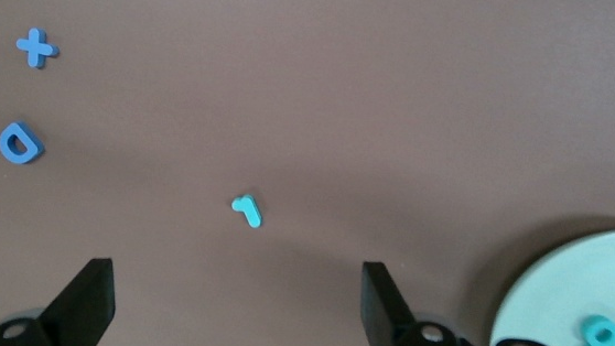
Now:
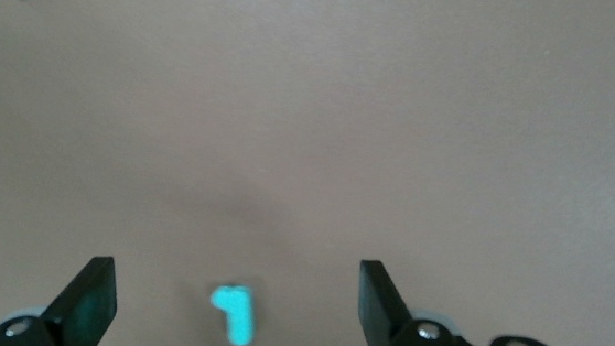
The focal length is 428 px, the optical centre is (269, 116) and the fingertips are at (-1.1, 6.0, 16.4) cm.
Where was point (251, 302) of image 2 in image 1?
[255, 202]
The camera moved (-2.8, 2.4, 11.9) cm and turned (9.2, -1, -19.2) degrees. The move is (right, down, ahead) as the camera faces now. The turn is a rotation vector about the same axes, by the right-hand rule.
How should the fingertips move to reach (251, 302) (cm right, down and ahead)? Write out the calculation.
In image 1: (255, 202)
Lens distortion: small
Corrected for the turn = (255, 202) rotated by (-9.2, 1, 19.2) degrees = (221, 266)
Parallax in y = 266 - 302 = -36 px
Pixels from centre = 266 - 116 = 150 px
Depth = (focal length * move down - pixels from centre * move ahead) / parallax = (428 * 2.4 - 150 * 11.9) / (-36) = (1027.2 - 1785) / (-36) = -757.8 / (-36) = 21.0 cm
Right of the camera = (x - centre x) * depth / focal length = (251 - 269) * 21.0 / 428 = -0.9 cm
Down from the camera = (y - centre y) * depth / focal length = (302 - 116) * 21.0 / 428 = 9.1 cm
Offset = (right, down, depth) - fingertips = (-0.9, 9.1, 21.0) - (-1.1, 6.0, 16.4) = (0.2, 3.1, 4.6) cm
Is that point where the fingertips would close? no
